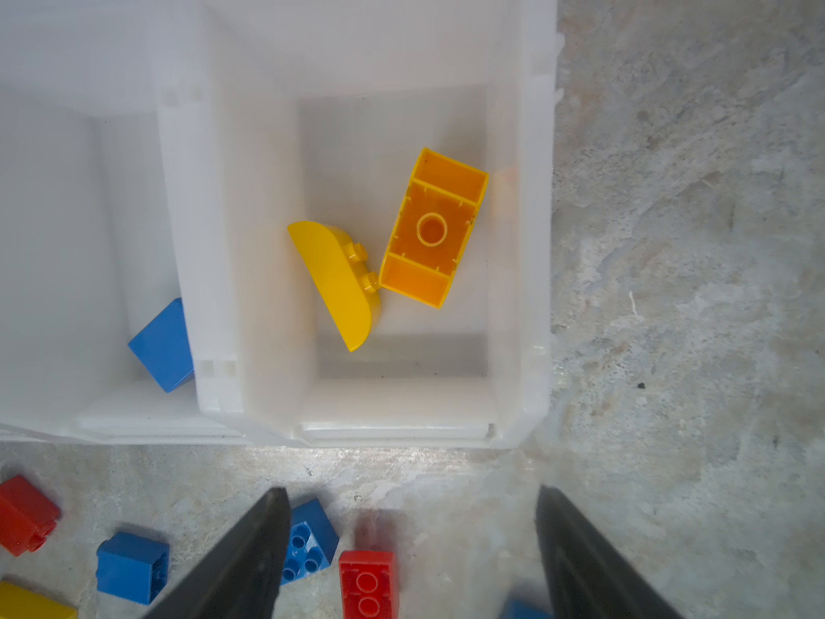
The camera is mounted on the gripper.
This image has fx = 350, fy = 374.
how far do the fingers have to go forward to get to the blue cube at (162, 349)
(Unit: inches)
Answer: 3.5in.
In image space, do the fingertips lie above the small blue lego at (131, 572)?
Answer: Yes.
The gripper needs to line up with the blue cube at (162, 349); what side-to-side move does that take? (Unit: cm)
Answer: Left: 12.7cm.
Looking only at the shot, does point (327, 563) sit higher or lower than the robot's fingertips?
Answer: Lower.
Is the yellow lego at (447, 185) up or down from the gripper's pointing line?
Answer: Up.
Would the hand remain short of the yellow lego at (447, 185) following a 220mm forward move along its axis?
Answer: No.
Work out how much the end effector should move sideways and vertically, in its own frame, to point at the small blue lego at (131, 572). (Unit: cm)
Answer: Left: 18.7cm / down: 16.5cm.
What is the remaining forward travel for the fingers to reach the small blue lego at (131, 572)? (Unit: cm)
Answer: 7.3cm.
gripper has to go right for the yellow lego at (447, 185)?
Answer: Yes.
